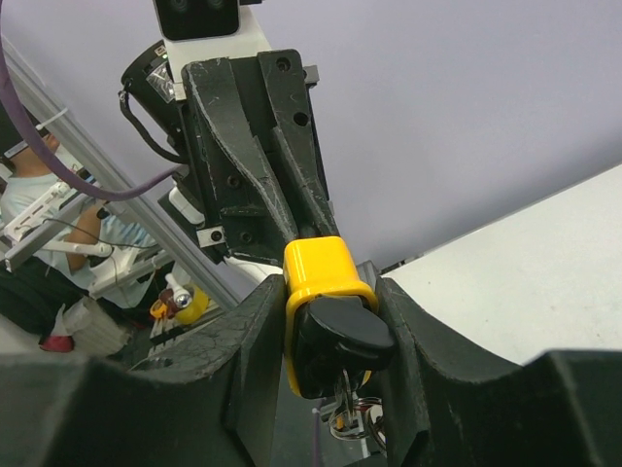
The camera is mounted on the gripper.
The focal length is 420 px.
The image puts the key at column 345, row 331 at a depth of 11 centimeters.
The image puts point column 430, row 292 at a depth of 74 centimeters.
The image puts point column 312, row 160 at a depth of 19 centimeters.
The image puts point column 80, row 315 at a depth of 230 centimeters.
